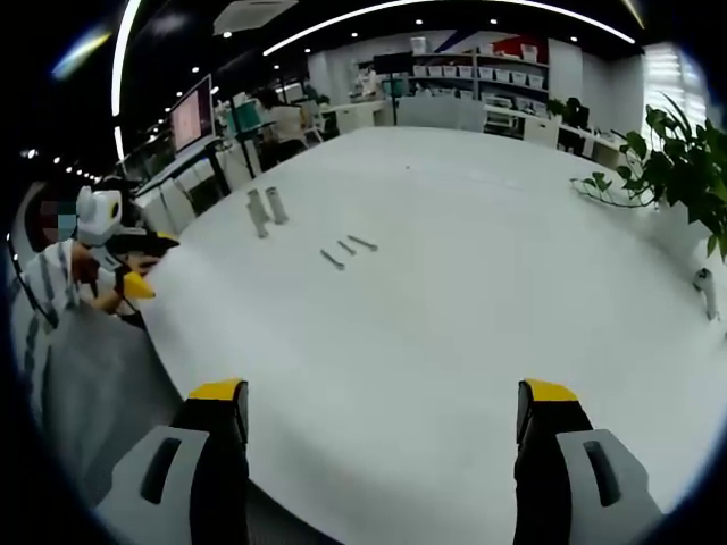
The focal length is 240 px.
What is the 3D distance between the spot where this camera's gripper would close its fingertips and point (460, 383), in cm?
8.3

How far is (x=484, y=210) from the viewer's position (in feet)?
1.144

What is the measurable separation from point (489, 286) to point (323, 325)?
17.7cm

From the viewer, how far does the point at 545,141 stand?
182.5 centimetres

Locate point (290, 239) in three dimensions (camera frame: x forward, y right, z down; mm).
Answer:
(352, -130, -60)

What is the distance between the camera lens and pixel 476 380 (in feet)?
0.558

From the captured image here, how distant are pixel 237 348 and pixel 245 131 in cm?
201.2

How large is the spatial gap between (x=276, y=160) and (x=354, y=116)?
154.8 centimetres

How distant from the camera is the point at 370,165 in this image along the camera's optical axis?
1.836 ft

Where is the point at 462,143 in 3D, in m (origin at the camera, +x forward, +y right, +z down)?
(0.677, 0.294, -0.447)

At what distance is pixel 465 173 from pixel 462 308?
378 millimetres

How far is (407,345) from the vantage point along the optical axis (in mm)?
204

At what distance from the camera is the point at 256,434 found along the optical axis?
6.01 inches

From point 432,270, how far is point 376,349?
0.112 m

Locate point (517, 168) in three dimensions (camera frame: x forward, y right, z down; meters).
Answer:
(0.492, 0.364, -0.279)

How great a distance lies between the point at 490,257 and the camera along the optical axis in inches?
10.64

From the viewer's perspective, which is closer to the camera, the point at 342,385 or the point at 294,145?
the point at 342,385

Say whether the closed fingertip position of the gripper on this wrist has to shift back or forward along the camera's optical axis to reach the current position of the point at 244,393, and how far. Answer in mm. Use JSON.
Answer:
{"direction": "back", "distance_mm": 47}

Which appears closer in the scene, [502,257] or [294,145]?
[502,257]

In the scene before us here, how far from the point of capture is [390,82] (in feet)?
9.589

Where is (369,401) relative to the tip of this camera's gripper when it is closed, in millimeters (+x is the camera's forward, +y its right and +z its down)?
(46, -8, 35)

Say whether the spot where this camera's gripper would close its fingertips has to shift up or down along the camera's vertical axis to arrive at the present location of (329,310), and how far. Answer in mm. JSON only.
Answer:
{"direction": "up", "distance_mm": 28}

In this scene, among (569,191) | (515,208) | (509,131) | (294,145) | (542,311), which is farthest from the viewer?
(509,131)

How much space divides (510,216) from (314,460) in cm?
40.1

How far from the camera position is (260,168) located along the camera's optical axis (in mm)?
2143

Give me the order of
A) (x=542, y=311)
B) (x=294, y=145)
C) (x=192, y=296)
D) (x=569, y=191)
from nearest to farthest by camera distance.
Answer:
(x=542, y=311) → (x=192, y=296) → (x=569, y=191) → (x=294, y=145)

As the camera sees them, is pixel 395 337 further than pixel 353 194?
No
